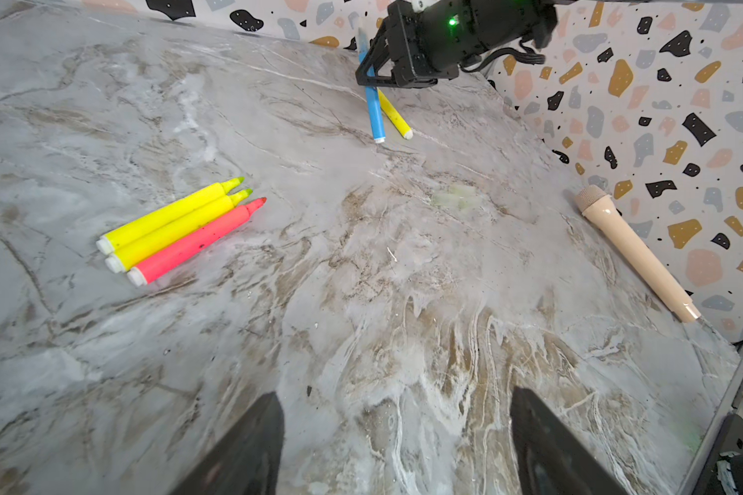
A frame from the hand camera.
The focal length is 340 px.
1. Starting at the camera, which would the arm touch after the longer straight move, the blue pen seen at (373, 104) or the pink pen seen at (169, 257)?
The blue pen.
2. If the image were spun half a turn in its own plane, would the blue pen seen at (373, 104) lie to the left or right of the pink pen seen at (169, 257)?
Left.
3. Does the blue pen seen at (373, 104) fail to be nearer the camera than the pink pen seen at (169, 257)?
Yes.
4. If I tell someone standing where the camera is to look right of the pink pen seen at (169, 257) to find the blue pen seen at (373, 104), is that correct advice?
Yes.
